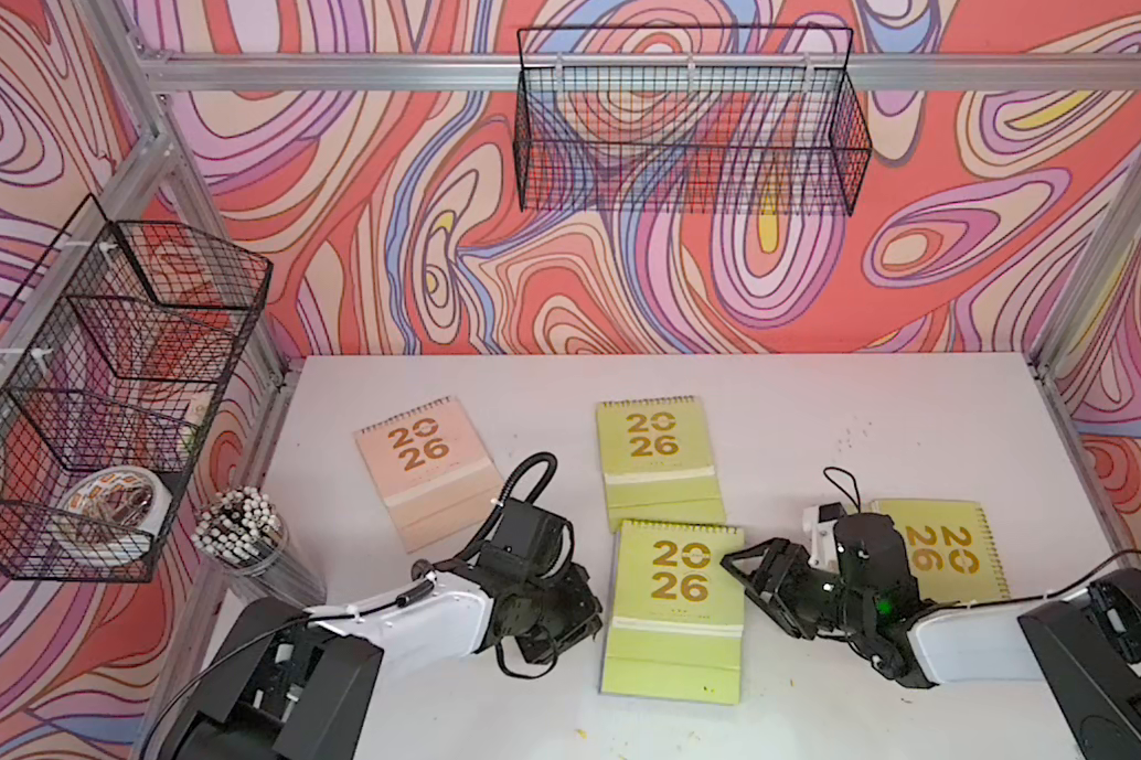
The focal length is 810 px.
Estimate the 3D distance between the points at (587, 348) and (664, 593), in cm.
46.4
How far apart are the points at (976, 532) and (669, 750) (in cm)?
47.8
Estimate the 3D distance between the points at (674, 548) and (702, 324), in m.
0.402
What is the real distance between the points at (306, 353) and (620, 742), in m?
0.772
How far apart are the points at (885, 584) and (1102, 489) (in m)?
0.572
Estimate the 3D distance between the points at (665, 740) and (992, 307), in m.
0.795
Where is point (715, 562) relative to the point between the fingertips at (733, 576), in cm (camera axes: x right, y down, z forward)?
-2.0, -1.5, 1.0
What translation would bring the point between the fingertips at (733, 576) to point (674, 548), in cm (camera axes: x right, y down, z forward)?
-6.7, -2.9, 2.4
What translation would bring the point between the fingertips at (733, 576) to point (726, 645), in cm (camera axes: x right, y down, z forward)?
-1.3, 7.2, -3.8
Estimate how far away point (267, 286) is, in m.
0.888
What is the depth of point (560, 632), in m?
0.833
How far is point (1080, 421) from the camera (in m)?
1.202
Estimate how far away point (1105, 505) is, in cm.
112.0
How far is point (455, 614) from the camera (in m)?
0.620
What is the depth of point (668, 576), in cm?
95.2
